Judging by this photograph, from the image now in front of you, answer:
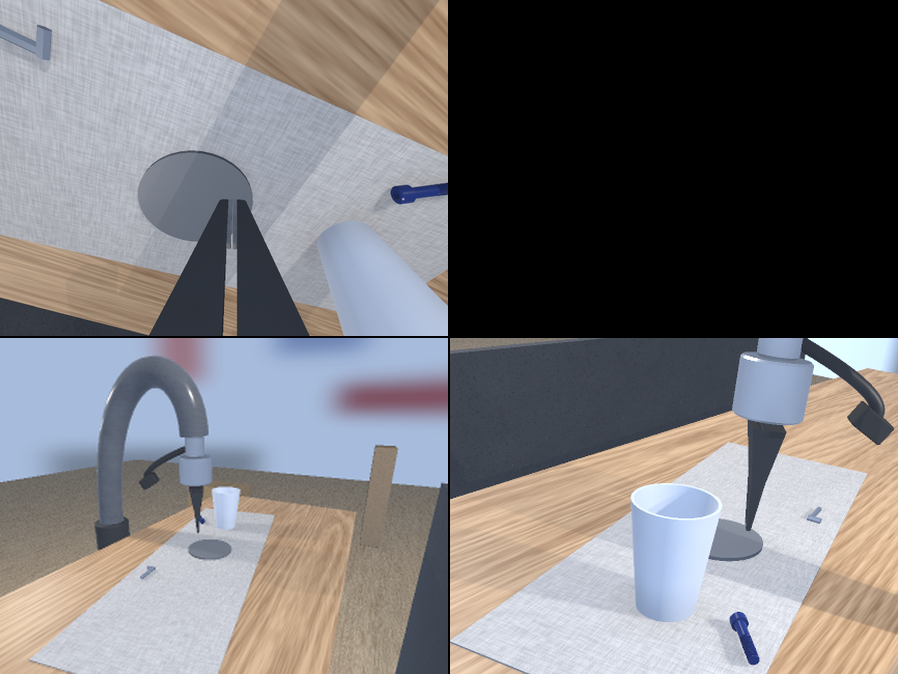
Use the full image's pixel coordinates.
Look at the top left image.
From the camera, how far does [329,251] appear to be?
0.638 feet

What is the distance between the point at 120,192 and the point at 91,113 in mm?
71

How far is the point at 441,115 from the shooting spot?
0.15 metres

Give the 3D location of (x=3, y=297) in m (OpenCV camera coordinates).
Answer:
(-0.297, 0.174, 0.285)

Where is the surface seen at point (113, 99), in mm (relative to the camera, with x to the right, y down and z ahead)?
(-77, -47, 146)

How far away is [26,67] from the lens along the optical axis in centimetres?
13.6

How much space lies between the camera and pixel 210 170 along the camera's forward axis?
0.17m

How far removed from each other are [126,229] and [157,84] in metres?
0.15

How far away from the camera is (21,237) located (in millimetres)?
220

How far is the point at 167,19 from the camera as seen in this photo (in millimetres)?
124

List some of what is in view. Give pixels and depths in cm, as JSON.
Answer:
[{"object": "cup", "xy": [377, 286], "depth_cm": 14.8}, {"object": "coaster", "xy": [190, 192], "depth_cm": 18.3}, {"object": "hex key", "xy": [29, 44], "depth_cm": 12.4}, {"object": "bolt", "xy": [416, 192], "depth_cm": 17.3}]

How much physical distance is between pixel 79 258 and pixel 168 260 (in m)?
0.10

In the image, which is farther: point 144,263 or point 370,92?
point 144,263

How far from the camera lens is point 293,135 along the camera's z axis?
16.0cm

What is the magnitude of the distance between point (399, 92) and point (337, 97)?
41 millimetres

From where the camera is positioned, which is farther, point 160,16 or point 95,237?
point 95,237

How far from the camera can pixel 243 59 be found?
13.5 cm

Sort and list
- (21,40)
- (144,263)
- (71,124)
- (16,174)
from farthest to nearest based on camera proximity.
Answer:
(144,263), (16,174), (71,124), (21,40)
